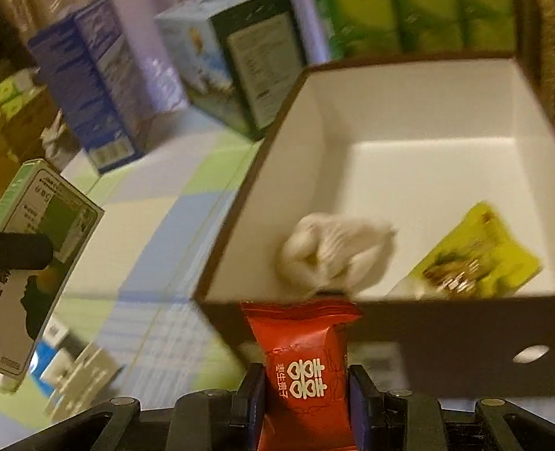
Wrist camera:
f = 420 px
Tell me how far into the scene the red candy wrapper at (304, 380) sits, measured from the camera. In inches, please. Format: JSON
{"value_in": 4.7}
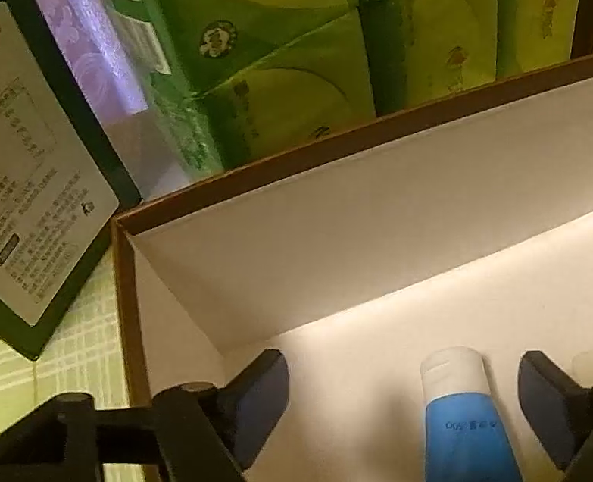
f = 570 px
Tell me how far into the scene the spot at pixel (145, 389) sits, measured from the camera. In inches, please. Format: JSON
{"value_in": 6.4}
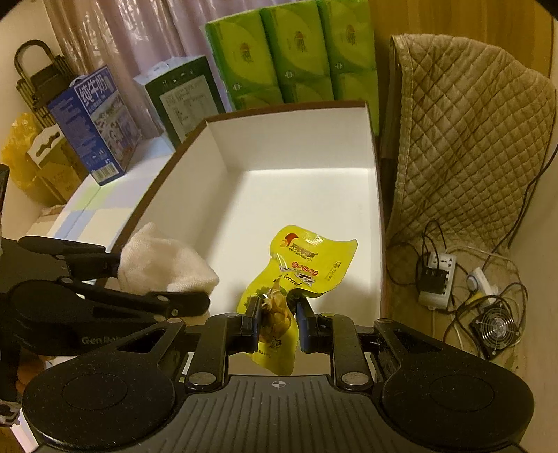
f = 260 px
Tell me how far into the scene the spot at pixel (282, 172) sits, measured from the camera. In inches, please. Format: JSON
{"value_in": 16.5}
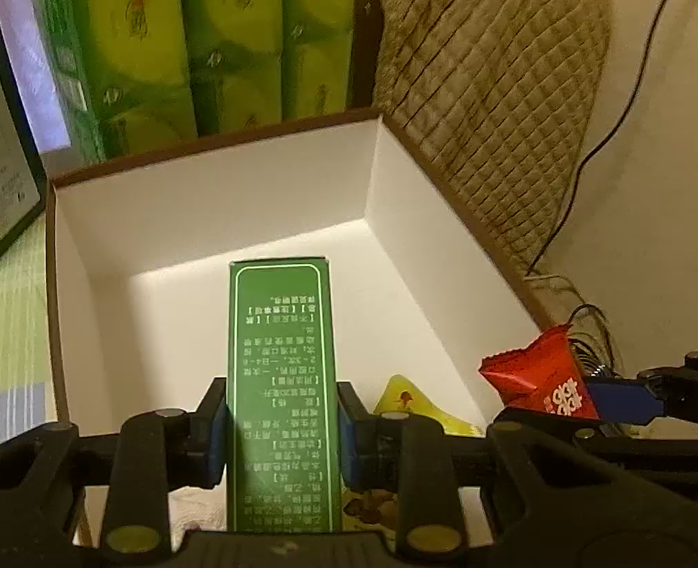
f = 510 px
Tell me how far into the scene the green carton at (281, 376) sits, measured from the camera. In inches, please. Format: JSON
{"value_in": 5.2}
